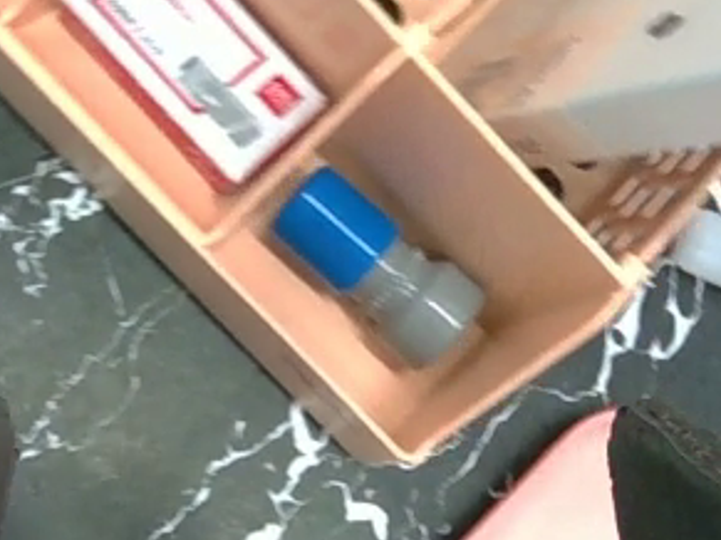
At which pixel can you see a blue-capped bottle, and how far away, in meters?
(372, 268), 0.316 meters

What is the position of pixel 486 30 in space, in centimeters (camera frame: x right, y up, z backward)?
(4.0, 7.6, -34.4)

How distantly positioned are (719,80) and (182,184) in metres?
0.15

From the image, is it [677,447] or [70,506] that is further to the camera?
[70,506]

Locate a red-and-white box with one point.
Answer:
(196, 53)

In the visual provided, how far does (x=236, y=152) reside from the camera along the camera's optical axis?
29.6 cm

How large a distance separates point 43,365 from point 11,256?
3.3 centimetres

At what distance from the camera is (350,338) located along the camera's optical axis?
0.34 metres

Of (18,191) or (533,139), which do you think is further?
(18,191)

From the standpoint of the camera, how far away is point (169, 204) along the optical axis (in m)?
0.29

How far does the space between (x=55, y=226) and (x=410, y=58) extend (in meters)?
0.12

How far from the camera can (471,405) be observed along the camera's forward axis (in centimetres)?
28.9

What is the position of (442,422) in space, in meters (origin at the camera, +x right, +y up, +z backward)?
(0.023, -0.043, -0.299)

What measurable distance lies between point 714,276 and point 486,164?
0.14 m

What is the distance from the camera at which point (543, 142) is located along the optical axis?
0.923 feet

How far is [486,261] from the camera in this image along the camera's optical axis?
1.015 feet

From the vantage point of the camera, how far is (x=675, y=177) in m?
0.31

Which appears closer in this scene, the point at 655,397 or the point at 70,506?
the point at 70,506

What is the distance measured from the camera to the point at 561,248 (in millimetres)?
278
